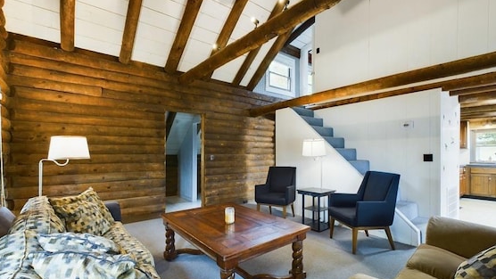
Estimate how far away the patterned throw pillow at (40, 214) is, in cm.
147.9
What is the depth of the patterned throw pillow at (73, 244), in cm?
109.6
